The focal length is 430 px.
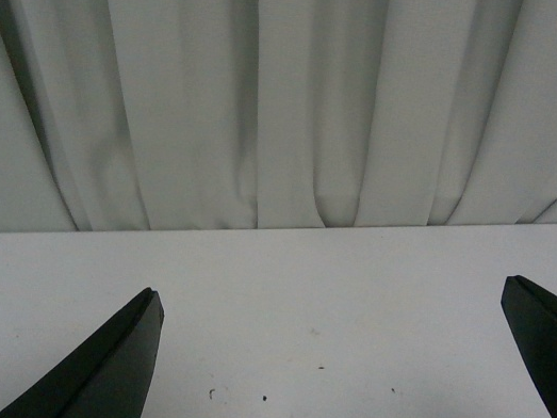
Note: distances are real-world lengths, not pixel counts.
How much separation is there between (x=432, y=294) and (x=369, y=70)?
10.10 inches

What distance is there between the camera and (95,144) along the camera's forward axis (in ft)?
1.605

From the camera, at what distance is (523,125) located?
465 millimetres

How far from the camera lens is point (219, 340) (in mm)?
428

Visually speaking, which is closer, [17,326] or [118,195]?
[17,326]

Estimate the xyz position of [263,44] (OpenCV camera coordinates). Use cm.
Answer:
(-1.4, -15.8, 40.0)

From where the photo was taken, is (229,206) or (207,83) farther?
(229,206)

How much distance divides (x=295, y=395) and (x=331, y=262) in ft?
0.609

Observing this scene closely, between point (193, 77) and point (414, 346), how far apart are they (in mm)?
349

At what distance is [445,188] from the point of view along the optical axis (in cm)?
53.7

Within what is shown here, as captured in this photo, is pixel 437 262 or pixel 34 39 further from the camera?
pixel 437 262

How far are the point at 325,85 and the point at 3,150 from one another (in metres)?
0.380

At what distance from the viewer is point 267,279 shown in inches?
19.72

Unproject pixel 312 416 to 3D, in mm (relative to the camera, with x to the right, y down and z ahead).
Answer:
(28, 173, 358)

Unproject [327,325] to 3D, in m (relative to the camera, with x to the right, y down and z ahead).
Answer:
(0.051, 0.121, 0.443)

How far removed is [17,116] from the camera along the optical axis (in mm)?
465

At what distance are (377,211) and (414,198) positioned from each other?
1.97 inches

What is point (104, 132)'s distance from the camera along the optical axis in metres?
0.483

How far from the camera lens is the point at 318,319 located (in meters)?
0.450

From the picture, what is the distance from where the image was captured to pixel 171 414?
0.360 metres

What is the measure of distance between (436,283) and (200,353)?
0.275m
